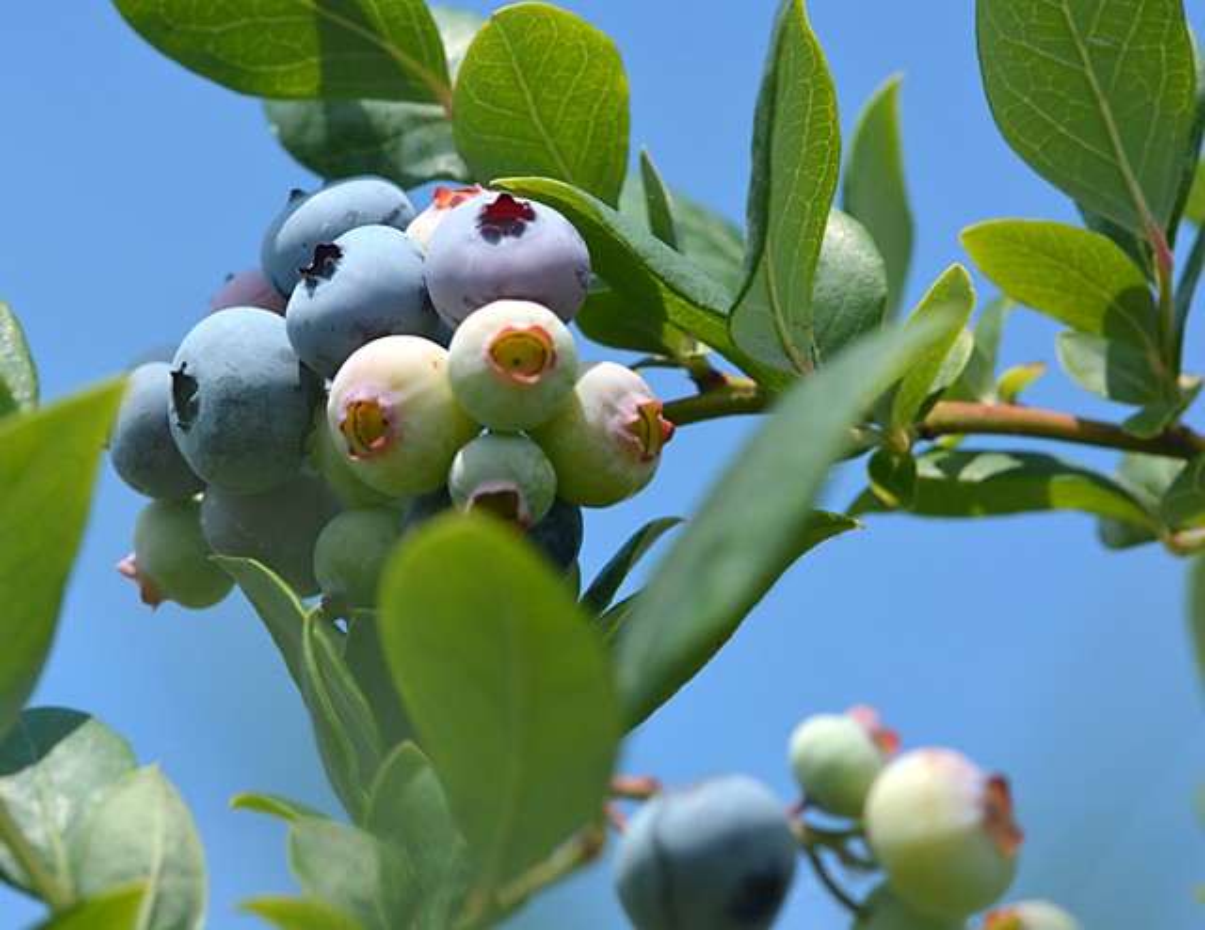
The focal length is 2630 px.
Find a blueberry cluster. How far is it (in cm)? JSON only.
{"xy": [381, 398], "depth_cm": 22.0}
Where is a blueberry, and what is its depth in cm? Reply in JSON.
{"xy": [241, 400], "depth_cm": 23.7}
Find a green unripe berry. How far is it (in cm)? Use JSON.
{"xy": [942, 833], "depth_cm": 17.3}
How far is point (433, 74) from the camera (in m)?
0.29
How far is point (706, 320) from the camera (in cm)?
25.8
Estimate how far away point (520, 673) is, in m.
0.16
